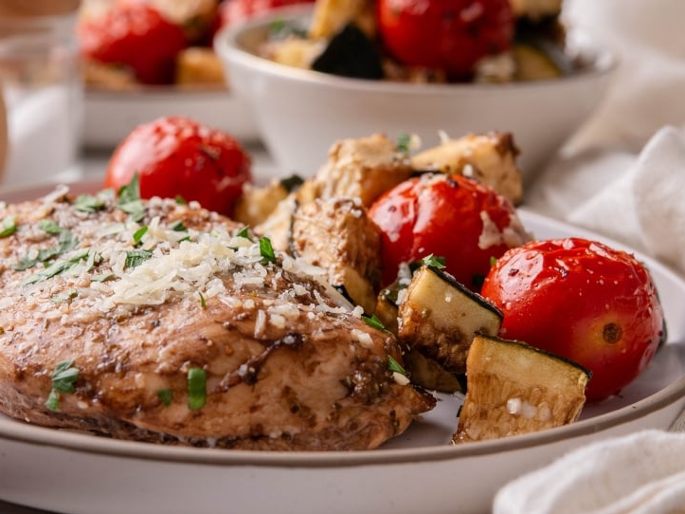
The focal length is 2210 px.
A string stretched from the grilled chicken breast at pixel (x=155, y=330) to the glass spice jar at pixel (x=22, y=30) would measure 279 mm.
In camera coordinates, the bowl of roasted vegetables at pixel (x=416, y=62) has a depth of 804 mm.
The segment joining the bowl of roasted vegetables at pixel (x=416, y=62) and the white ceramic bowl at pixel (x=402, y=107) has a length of 23 mm.
